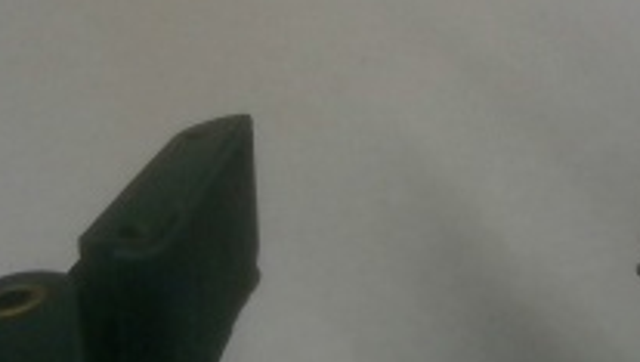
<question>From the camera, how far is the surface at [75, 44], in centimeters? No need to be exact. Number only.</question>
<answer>22</answer>
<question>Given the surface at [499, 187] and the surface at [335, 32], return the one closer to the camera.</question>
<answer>surface at [499, 187]</answer>
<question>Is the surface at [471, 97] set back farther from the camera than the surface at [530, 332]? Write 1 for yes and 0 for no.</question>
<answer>1</answer>
